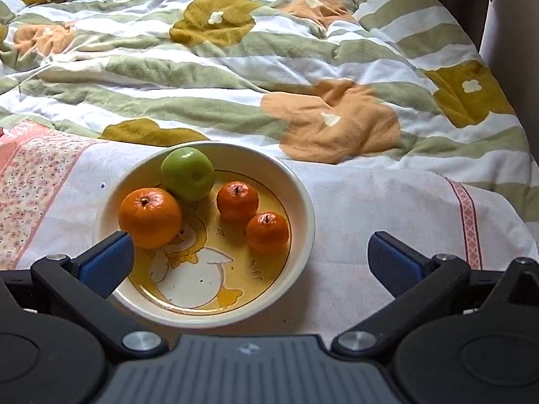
Can I get the width of the green apple? Answer in millimetres. Answer: 53 mm
How long would a straight line from the flowered green-striped quilt at <372, 77> to the bowl at <260, 277> be? Answer in millimetres. Answer: 608 mm
Let me know the depth of the green apple. Answer in millimetres. Answer: 341 mm
